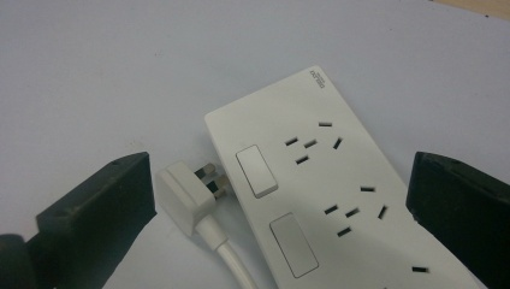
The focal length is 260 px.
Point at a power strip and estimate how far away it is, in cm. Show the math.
Location: (321, 189)
Edge pixels: (265, 257), (390, 166)
Size in the image = √((390 − 265)² + (257 − 166)²) = 155 px
Real size ≈ 8.3 cm
Depth = focal length × real size / size in the image = 260 × 8.3 / 155 = 13.9 cm
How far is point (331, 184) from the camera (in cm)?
14.3
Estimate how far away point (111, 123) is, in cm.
19.8
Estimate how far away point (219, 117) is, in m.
0.165
